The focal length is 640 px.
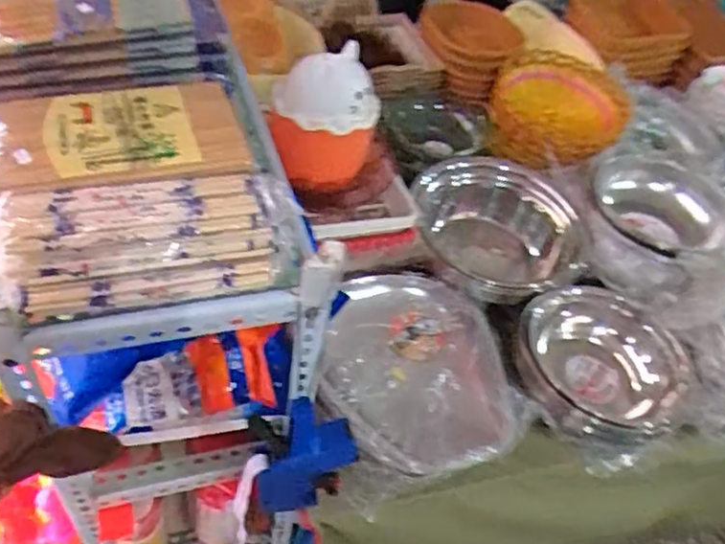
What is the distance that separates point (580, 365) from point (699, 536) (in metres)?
0.641

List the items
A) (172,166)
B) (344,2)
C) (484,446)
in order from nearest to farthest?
(172,166), (484,446), (344,2)

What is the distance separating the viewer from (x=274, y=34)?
4.308ft

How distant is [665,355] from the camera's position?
1002 millimetres

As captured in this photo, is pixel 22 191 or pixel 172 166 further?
pixel 172 166

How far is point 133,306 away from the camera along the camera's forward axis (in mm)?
562

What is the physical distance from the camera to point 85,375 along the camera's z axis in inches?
27.85

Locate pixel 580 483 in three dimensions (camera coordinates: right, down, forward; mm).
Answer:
(358, 348, 1087)

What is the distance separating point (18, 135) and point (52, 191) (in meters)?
0.101

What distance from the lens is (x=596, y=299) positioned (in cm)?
111.1

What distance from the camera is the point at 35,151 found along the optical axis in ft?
1.971

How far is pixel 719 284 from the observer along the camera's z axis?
1088 millimetres

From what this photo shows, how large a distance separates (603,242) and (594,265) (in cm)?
5.5

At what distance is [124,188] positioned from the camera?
577mm

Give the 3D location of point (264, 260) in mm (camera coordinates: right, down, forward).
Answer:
(-91, -11, 595)

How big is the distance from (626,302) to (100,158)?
2.800 feet

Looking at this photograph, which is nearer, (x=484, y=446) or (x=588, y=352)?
(x=484, y=446)

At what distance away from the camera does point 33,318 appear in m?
0.535

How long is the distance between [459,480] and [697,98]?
1.152 metres

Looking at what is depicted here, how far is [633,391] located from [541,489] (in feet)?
0.713

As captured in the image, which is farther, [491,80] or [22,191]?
[491,80]

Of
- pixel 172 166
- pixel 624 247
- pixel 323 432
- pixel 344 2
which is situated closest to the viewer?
pixel 172 166

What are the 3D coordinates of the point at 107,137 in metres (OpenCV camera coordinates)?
(-0.254, -0.134, 0.624)
